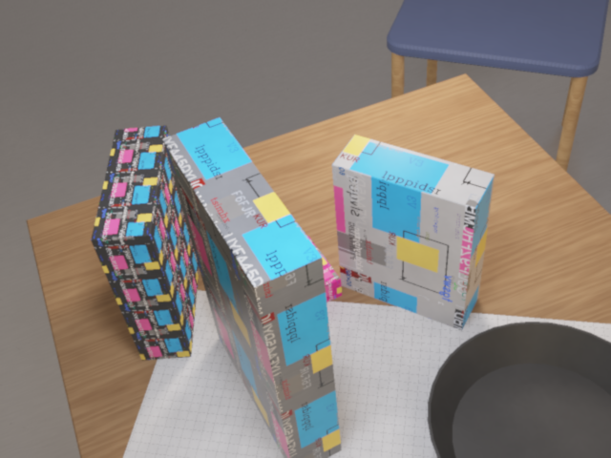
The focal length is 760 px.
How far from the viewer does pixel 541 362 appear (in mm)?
837

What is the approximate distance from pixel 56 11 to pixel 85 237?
197.1 centimetres

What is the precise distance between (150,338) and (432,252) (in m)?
0.330

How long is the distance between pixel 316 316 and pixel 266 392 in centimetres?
13.7

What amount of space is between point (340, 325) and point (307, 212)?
0.645ft

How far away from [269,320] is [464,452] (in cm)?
30.9

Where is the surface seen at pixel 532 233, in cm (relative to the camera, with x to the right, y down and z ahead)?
(29.2, 0.6, 97.6)

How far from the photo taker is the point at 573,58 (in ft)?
4.999

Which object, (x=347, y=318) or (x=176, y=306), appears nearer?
(x=176, y=306)

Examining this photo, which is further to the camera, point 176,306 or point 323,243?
point 323,243

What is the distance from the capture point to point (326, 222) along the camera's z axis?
1019 mm

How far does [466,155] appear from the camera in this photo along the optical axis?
3.570 ft

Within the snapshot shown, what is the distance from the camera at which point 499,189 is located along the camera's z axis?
1035 millimetres

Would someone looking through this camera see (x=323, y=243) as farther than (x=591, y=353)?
Yes

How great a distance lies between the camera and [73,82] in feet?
7.947

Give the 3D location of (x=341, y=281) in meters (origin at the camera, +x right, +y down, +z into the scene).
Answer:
(0.044, 0.065, 0.935)

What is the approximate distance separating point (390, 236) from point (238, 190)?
25.4 cm

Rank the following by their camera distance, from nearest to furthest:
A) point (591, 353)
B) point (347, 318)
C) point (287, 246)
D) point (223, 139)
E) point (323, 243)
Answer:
1. point (287, 246)
2. point (223, 139)
3. point (591, 353)
4. point (347, 318)
5. point (323, 243)

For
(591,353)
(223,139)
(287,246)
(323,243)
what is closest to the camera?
(287,246)

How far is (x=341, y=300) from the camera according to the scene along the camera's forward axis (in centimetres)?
92.7

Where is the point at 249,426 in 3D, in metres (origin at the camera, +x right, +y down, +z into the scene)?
(-0.060, 0.213, 0.819)

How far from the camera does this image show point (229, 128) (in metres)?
2.197

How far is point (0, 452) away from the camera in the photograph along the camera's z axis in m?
1.537
